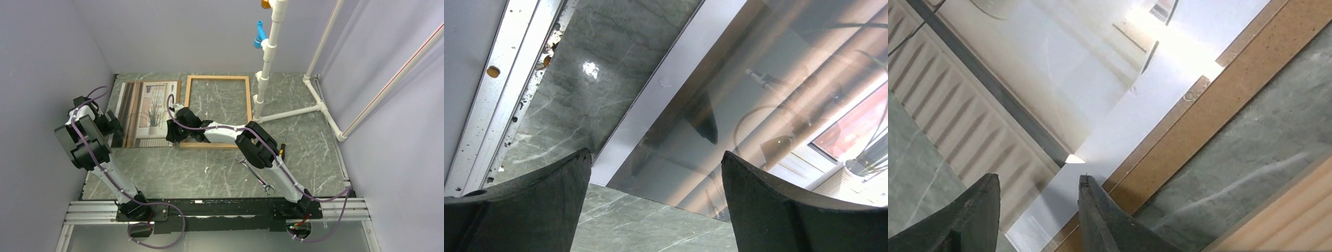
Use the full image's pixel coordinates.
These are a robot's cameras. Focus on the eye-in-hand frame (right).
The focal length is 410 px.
Say which is nearer to the lens: the spot at (894, 110) or the spot at (1073, 54). Tell me briefly. The spot at (1073, 54) sits closer.
Is the spot at (996, 195) set back farther from the camera than the spot at (984, 79)? Return a boolean. False
When you look at this picture and think about how far things are from the camera, which would you say is nearer, the spot at (1327, 144) or the spot at (1098, 159)? Tell me briefly. Pretty sure it's the spot at (1327, 144).
how far away is the brown backing board at (1269, 49) from the camera in this shot
Give it in centimetres. Tell me briefly. Close to 13.4 cm.
I want to know how far the spot at (1271, 166) is from the camera. Give it in centimetres. Tell me briefly. 13.7 cm.
